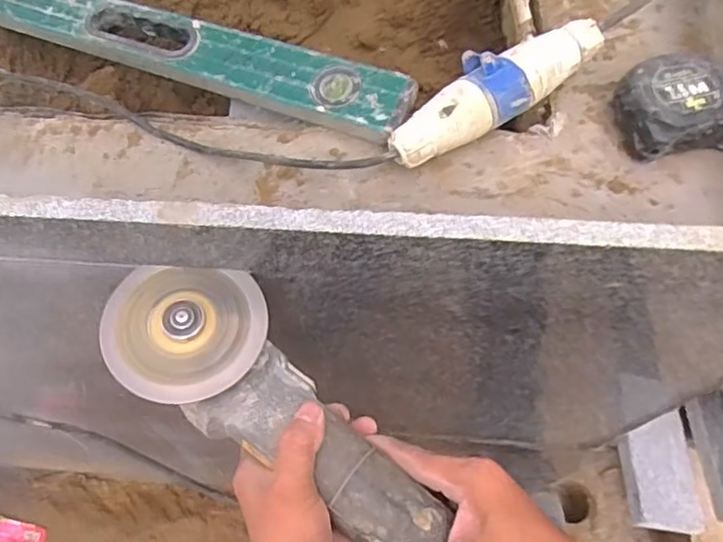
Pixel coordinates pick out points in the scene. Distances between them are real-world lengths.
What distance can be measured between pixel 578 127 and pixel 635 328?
0.176 metres

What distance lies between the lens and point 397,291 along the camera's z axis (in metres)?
0.439

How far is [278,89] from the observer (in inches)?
21.21

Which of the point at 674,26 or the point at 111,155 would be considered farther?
the point at 674,26

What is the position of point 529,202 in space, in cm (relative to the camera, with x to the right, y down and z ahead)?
(12.9, -5.5, 51.7)

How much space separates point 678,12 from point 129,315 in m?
0.569

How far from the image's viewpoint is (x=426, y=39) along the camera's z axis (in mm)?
816

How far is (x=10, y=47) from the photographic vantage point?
662mm

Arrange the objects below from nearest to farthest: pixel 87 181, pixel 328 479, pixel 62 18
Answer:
1. pixel 328 479
2. pixel 87 181
3. pixel 62 18

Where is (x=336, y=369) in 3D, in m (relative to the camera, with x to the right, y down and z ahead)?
(-0.028, 0.094, 0.594)

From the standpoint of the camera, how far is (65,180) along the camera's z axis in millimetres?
493

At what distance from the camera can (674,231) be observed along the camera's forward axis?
385 millimetres

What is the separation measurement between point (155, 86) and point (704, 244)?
0.504 meters

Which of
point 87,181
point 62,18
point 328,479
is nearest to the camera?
point 328,479

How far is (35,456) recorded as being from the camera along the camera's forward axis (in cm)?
129.4

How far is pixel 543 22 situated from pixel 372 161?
0.254 m

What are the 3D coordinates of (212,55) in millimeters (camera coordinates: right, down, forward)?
(-141, -202, 554)

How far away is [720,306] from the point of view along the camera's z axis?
450mm

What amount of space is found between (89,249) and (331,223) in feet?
0.548

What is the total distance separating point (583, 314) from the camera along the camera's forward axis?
1.522 feet

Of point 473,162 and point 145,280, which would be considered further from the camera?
point 473,162

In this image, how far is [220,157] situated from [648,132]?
1.114ft
